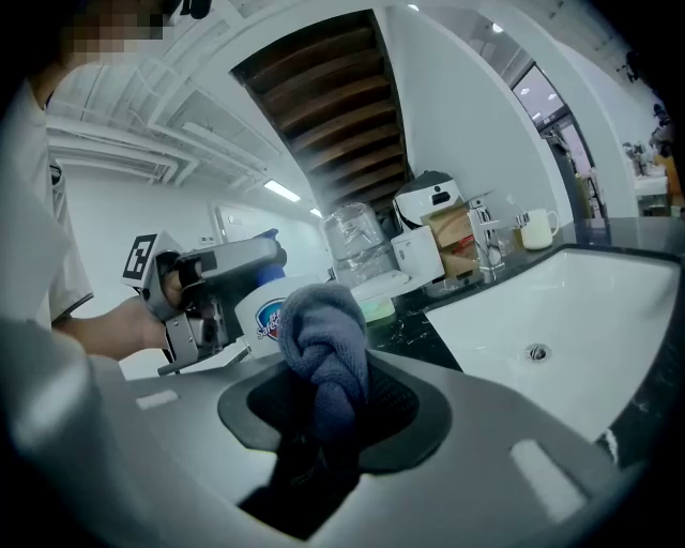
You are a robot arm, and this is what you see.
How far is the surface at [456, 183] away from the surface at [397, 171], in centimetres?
~96cm.

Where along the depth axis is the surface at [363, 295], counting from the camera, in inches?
~40in.

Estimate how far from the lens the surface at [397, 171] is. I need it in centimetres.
~189cm.

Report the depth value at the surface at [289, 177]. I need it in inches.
~106in.

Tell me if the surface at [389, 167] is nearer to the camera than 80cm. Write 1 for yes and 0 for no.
0

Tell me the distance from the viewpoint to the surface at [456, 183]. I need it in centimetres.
~115cm.

